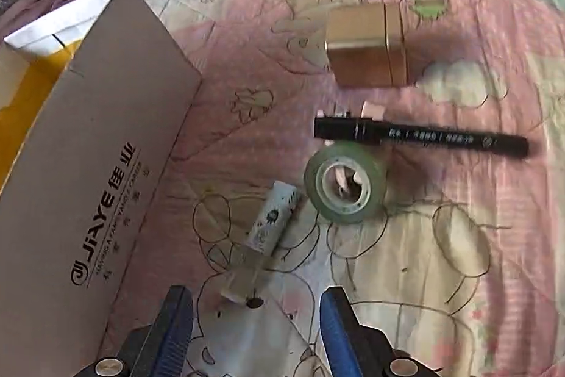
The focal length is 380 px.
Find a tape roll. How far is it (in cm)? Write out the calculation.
Location: (345, 180)
Opposite edges: (344, 141), (344, 224)
Apparent size = 224 - 141 = 83 px
Real size: about 4.8 cm
Distance from the camera = focal length * real size / apparent size = 380 * 4.8 / 83 = 22.0 cm
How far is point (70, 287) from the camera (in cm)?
22.0
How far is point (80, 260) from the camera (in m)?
0.23
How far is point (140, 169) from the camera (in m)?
0.27
